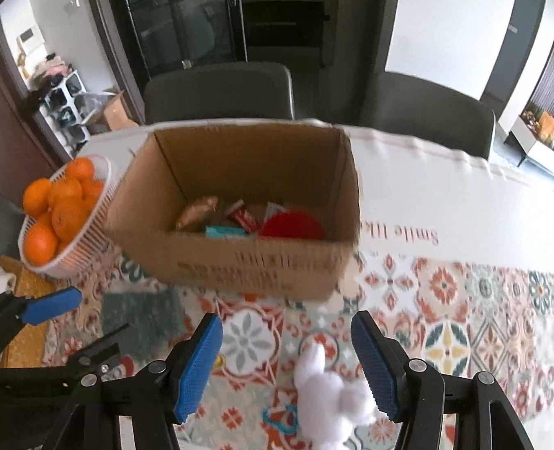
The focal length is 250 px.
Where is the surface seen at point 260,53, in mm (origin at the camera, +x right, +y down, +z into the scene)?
(-207, -2056, 2489)

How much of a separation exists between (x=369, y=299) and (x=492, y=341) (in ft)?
0.75

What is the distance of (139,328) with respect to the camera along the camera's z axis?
0.27 m

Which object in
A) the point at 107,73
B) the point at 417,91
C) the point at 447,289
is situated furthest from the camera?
the point at 107,73

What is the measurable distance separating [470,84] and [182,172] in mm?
1481

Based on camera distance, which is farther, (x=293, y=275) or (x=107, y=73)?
(x=107, y=73)

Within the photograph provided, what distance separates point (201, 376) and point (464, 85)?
5.169ft

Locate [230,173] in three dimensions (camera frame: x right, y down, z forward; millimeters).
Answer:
(-63, -69, 330)

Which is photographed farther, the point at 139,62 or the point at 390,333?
the point at 139,62

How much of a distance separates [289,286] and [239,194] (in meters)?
0.17

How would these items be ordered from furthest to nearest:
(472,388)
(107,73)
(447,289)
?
(107,73)
(447,289)
(472,388)

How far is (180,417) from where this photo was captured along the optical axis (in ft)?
0.19

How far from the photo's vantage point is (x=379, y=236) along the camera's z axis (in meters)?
0.35

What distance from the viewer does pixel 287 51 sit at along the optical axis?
249.5 cm

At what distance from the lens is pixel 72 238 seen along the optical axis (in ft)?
0.94

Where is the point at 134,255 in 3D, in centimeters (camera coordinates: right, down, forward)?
(-15.3, 2.9, 23.8)

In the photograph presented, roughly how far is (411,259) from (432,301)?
6.9 cm

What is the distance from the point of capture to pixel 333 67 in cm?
129.0

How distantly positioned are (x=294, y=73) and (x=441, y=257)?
2.34 meters

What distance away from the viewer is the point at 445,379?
63mm

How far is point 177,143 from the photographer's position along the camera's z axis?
0.943 ft

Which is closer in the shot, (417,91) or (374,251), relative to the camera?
(374,251)

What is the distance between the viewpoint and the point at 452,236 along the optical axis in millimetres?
345
